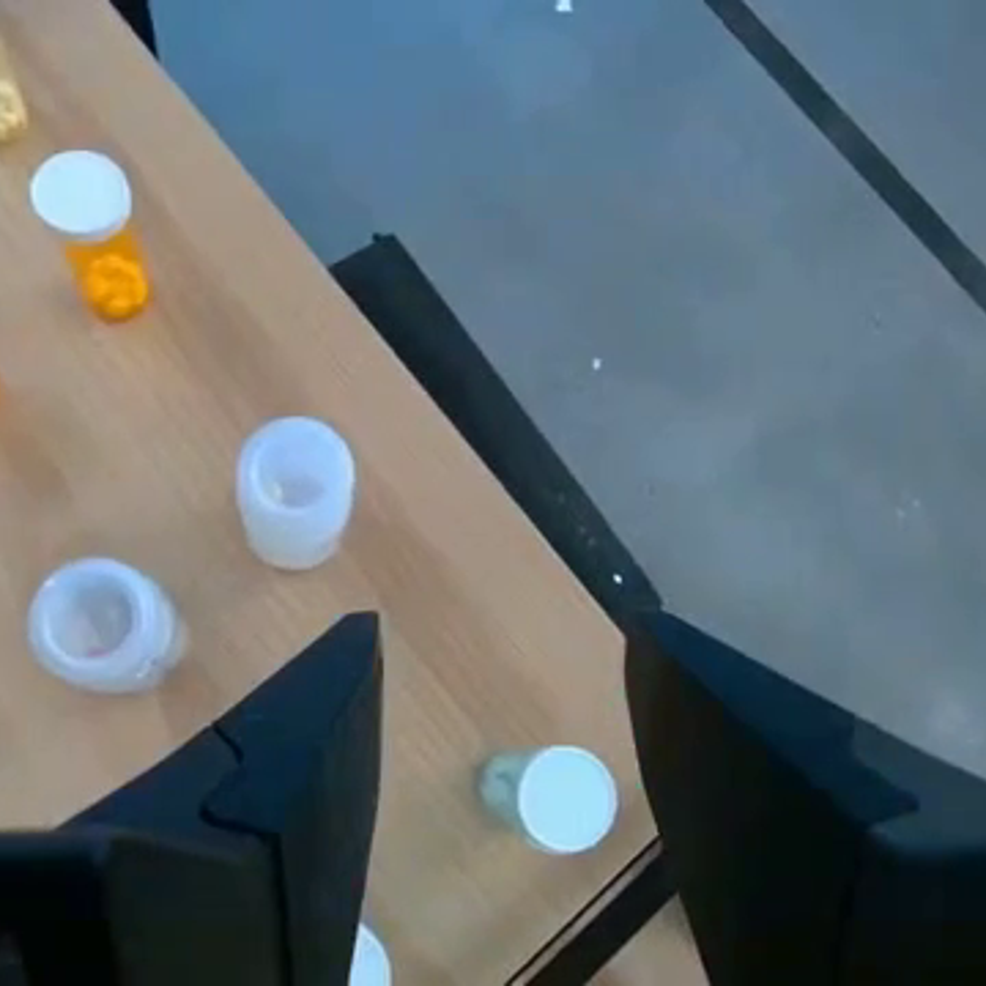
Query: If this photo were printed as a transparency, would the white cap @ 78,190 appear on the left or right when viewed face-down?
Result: right
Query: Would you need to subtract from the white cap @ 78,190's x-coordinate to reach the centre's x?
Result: no
